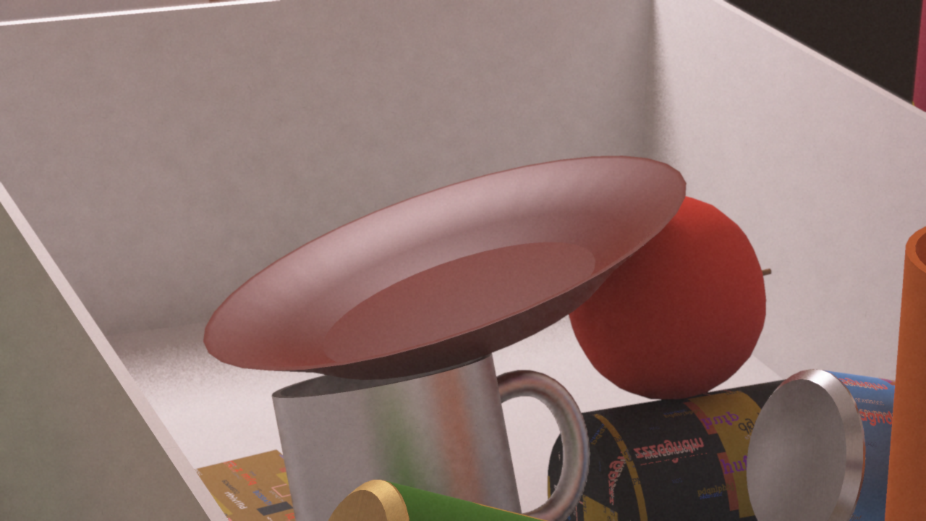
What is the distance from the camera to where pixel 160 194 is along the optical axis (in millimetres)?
1197

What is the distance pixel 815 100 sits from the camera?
3.679 feet

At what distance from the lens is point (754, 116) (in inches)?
46.38

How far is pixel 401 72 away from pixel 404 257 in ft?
0.868

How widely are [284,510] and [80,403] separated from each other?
0.173 meters

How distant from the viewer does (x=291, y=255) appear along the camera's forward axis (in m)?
0.981

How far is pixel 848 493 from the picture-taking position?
81.7 centimetres

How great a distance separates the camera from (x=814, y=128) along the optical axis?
1.126m

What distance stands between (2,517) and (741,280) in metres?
0.322

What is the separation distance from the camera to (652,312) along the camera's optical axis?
0.931 meters

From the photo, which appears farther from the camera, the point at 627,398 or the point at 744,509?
the point at 627,398

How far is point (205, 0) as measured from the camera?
2.581m

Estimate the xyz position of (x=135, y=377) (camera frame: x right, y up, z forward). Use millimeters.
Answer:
(-159, -57, 1169)

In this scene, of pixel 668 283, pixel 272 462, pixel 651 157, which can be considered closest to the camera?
pixel 668 283

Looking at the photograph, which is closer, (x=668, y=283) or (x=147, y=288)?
(x=668, y=283)

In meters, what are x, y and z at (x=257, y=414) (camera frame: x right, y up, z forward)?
(-0.097, -0.073, 1.133)

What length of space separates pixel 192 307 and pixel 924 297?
0.567 m
